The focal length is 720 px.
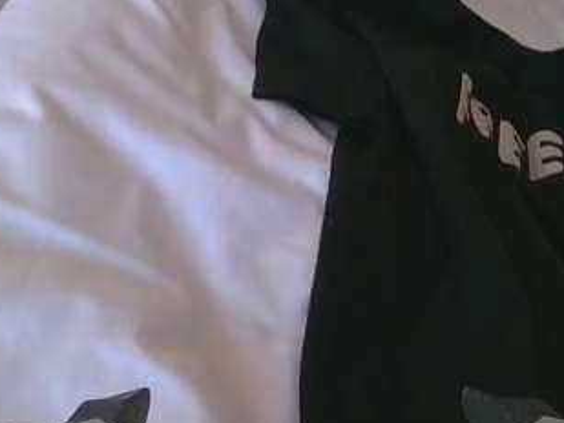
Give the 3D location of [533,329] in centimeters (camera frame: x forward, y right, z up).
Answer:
(45.0, 15.7, -7.4)

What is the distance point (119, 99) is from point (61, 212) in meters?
0.10

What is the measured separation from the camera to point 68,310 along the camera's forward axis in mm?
302

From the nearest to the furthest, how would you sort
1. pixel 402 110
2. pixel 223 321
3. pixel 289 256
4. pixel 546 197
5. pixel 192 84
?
pixel 223 321, pixel 289 256, pixel 192 84, pixel 402 110, pixel 546 197

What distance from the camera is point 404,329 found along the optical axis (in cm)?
39.9

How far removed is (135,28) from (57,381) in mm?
265

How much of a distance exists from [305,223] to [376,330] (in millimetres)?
77

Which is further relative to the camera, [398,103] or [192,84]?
[398,103]

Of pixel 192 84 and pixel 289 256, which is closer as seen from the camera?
pixel 289 256

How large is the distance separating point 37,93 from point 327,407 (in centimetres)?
22.2

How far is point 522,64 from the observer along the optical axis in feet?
2.42

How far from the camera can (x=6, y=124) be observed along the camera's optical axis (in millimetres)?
359

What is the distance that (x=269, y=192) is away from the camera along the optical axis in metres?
0.43

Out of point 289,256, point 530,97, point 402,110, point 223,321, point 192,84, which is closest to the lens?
point 223,321

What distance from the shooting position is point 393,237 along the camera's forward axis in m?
0.45

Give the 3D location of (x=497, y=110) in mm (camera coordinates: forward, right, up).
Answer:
(656, 194, 91)

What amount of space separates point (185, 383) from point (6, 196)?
0.12 meters

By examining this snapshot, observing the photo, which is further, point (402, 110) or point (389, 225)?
point (402, 110)

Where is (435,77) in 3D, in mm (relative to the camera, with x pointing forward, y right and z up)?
(575, 121, 105)

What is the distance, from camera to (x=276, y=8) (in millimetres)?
563

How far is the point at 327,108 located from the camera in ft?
1.62

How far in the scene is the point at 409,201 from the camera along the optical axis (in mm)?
477
